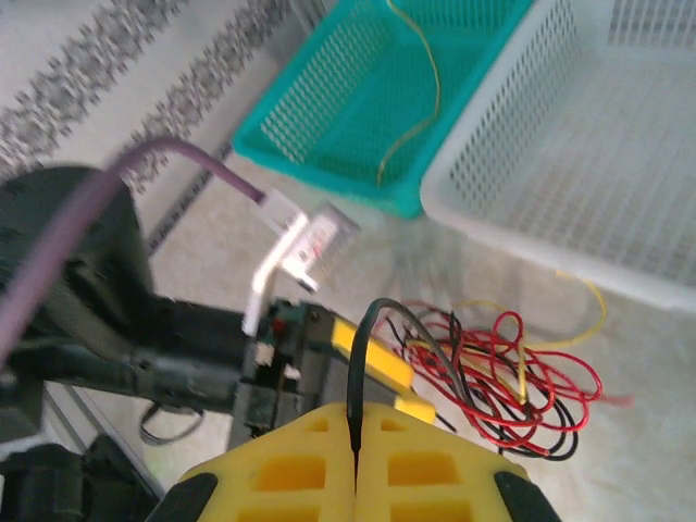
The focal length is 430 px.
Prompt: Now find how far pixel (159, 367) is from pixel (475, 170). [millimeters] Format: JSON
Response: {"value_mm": 323}

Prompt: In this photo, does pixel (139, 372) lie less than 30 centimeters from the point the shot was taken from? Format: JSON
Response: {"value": true}

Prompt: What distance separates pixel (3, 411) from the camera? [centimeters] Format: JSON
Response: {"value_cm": 18.9}

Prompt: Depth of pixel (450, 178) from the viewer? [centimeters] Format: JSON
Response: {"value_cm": 38.5}

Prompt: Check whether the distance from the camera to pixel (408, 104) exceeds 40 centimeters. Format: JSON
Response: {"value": true}

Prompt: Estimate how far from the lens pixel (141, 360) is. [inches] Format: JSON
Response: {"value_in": 8.2}

